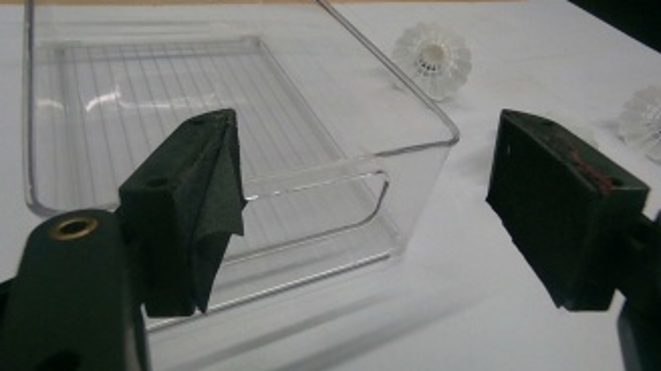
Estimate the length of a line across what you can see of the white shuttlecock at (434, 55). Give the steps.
True size ≈ 6.2 cm
Opposite edges: (408, 29), (462, 83)
Apparent size = √((462 − 408)² + (83 − 29)²) = 76 px
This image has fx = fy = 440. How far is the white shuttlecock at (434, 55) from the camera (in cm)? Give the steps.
Distance from the camera = focal length × true size ÷ apparent size = 440 × 6.2 ÷ 76 = 35.9 cm
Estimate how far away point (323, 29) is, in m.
0.280
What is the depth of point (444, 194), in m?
0.277
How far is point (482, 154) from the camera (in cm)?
32.1
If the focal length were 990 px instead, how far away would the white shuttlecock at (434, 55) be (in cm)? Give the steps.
Distance from the camera = focal length × true size ÷ apparent size = 990 × 6.2 ÷ 76 = 80.8 cm
